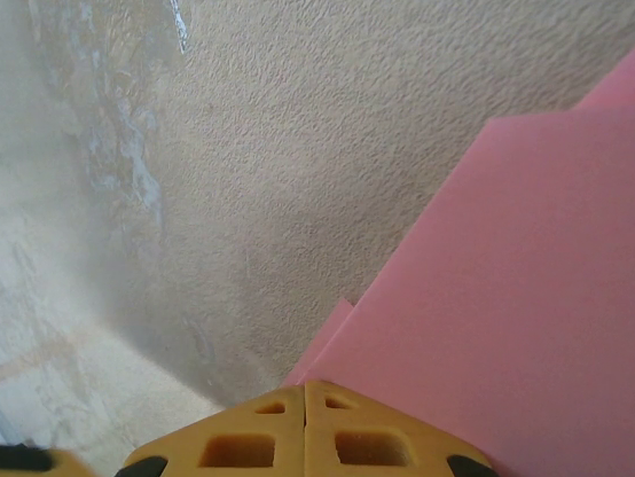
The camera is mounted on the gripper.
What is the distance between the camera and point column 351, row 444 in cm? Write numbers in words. seven centimetres
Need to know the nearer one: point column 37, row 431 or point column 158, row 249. point column 158, row 249
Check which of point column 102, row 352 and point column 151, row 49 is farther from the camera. point column 102, row 352
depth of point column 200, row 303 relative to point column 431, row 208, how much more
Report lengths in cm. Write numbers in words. five centimetres
